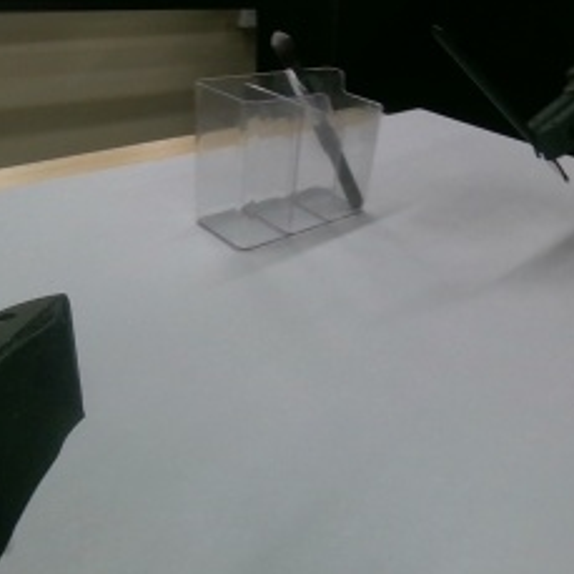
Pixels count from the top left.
The estimated width of the organiser is 13 centimeters.
The distance from the camera to the organiser is 34 centimeters.
